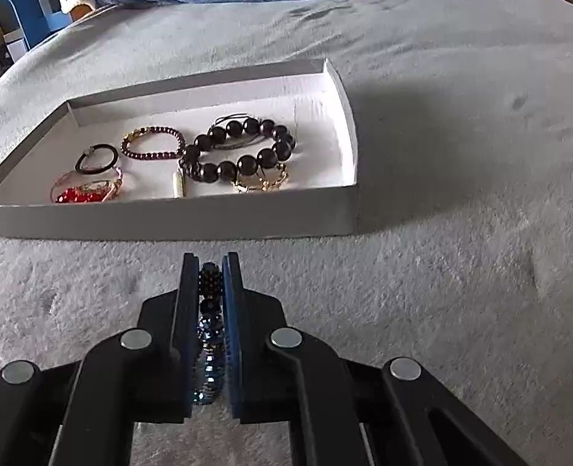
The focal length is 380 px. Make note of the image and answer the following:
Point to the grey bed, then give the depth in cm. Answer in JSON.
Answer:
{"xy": [489, 239], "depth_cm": 20.5}

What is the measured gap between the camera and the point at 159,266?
22.1cm

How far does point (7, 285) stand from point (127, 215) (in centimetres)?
11.0

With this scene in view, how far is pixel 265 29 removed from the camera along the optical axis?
0.540m

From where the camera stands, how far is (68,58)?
1.970 ft

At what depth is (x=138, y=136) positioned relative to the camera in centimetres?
33.7

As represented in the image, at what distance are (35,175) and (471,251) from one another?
365mm

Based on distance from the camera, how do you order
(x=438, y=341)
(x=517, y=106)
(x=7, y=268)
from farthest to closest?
(x=517, y=106), (x=7, y=268), (x=438, y=341)

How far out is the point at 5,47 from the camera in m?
1.561

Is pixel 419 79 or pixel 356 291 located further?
pixel 419 79

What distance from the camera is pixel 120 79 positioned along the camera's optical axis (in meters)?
0.480

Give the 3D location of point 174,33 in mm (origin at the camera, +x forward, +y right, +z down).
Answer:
(612, -198, -370)

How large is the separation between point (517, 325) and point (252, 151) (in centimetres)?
22.6

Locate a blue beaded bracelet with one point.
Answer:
[210,325]

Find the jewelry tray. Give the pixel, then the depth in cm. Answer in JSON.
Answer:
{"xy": [150, 224], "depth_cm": 22.1}

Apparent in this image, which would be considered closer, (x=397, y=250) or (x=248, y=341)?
(x=248, y=341)

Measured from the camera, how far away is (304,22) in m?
0.550

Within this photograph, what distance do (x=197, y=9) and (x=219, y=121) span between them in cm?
64.6

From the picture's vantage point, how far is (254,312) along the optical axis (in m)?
0.094

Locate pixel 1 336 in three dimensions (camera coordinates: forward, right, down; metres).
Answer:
(0.182, -0.171, 0.073)
